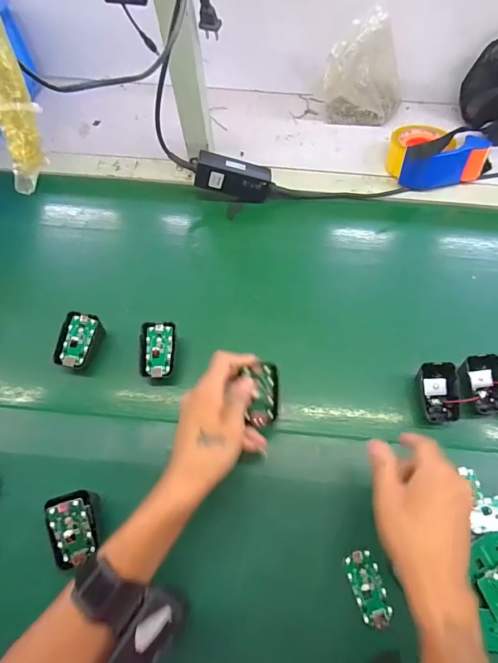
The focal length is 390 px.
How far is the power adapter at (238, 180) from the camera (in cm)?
60.7
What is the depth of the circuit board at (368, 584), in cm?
38.5
